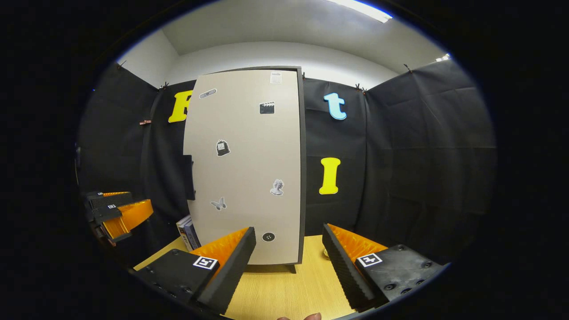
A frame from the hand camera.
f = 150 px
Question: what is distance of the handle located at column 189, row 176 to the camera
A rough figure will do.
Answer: 11 inches

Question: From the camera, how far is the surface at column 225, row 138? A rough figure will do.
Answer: 12 inches

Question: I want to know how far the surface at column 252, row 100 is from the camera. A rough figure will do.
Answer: 12 inches

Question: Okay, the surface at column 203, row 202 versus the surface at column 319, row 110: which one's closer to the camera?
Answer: the surface at column 203, row 202

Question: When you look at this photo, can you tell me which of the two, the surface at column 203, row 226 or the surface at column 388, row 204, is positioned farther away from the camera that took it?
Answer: the surface at column 388, row 204

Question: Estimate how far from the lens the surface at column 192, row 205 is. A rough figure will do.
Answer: 11 inches

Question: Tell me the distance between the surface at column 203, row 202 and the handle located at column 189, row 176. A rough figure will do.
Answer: 3 inches

